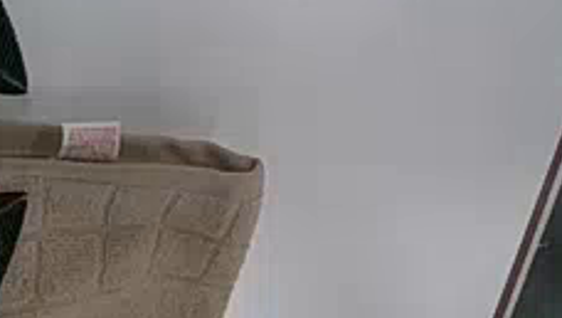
(1) What is the Euclidean distance between the surface at (289, 294) and the surface at (479, 97)?
Options: 45.4 centimetres | 21.6 centimetres
Solution: 21.6 centimetres
(2) What is the Euclidean distance between the surface at (284, 144) and the surface at (80, 20)?
Options: 14.0 centimetres | 21.5 centimetres
Solution: 14.0 centimetres
(3) What is the Euclidean distance between the surface at (326, 23) and the surface at (457, 316)?
Options: 389.5 centimetres | 36.8 centimetres | 80.8 centimetres | 177.4 centimetres
Solution: 36.8 centimetres
